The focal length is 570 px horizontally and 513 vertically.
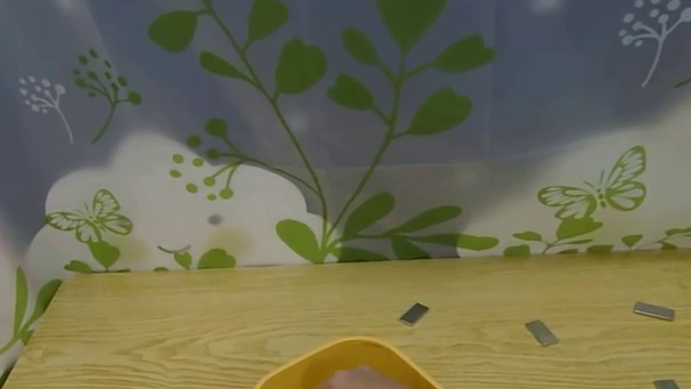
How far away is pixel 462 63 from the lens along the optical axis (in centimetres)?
57.1

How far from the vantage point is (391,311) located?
2.265 ft

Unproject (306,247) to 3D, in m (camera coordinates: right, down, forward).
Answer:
(-0.051, 0.079, 0.764)

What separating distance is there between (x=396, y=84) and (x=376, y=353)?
287mm

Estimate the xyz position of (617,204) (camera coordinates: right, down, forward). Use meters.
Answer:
(0.294, 0.015, 0.673)

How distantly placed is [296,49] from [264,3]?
5.2 cm

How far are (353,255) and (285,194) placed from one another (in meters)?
0.15

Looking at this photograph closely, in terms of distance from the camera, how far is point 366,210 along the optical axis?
706mm

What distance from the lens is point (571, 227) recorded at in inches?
27.66

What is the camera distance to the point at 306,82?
578 mm

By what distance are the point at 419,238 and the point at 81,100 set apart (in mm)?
439

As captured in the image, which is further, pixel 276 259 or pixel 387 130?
pixel 276 259

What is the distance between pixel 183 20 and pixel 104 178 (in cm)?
25.8

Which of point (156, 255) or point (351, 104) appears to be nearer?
point (351, 104)

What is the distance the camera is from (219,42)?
0.56 m

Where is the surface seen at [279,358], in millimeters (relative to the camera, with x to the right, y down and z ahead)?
(-75, 208, 635)

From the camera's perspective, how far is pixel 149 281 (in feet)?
2.52

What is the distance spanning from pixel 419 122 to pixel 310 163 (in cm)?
12.7

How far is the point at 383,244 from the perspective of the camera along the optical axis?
755 millimetres

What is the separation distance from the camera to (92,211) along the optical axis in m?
0.72
